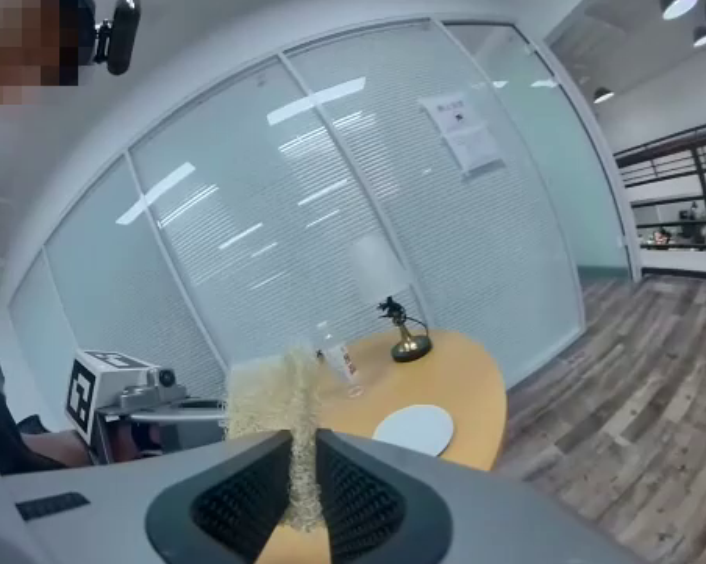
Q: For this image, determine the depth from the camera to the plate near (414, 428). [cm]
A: 40.1
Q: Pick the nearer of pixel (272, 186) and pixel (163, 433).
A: pixel (163, 433)
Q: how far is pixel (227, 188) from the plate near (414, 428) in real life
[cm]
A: 129.5
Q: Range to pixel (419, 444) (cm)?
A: 35.8
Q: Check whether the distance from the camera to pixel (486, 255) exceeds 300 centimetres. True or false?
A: False
